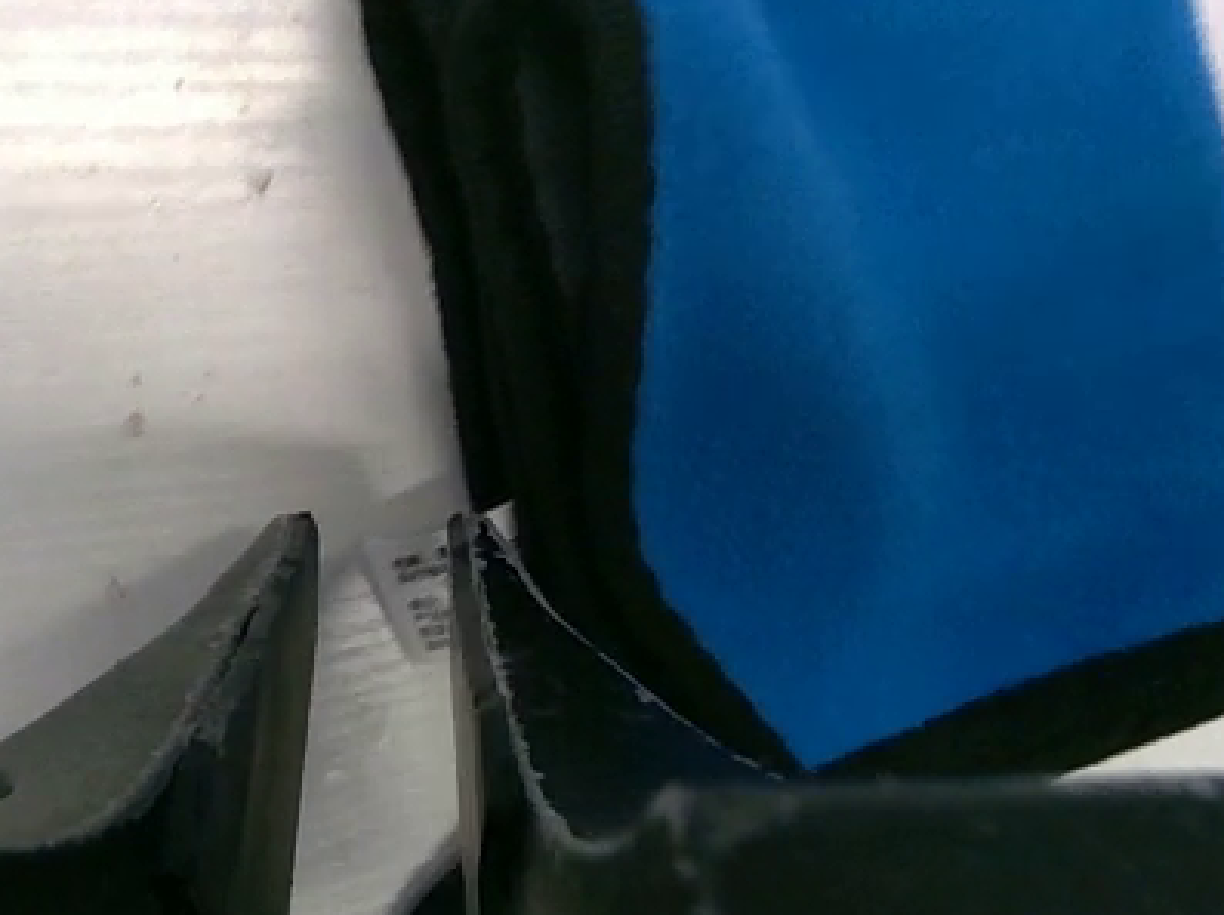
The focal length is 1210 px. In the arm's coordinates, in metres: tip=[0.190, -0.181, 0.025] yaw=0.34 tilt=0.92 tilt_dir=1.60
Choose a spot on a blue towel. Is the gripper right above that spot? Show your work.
Blue towel: pixel (824, 189)
Where the gripper would land: (341, 517)
Error right in the picture ≈ 0.058 m
Error up in the picture ≈ 0.045 m
Picture right, in the arm's axes = (cos(yaw), sin(yaw)) = (cos(0.34), sin(0.34)) = (0.943, 0.333)
Picture up, in the arm's axes = (-sin(yaw), cos(yaw)) = (-0.333, 0.943)
Move = error right × picture right + error up × picture up = 0.058 × (0.943, 0.333) + 0.045 × (-0.333, 0.943) = (0.040, 0.062) m
Goal = tip + move = (0.190, -0.181) + (0.040, 0.062) = (0.230, -0.119) m
Distance to move = √(0.040² + 0.062²) = 0.074 m
Lined up (within 0.02 m)? 0.074 ≥ 0.02, so no
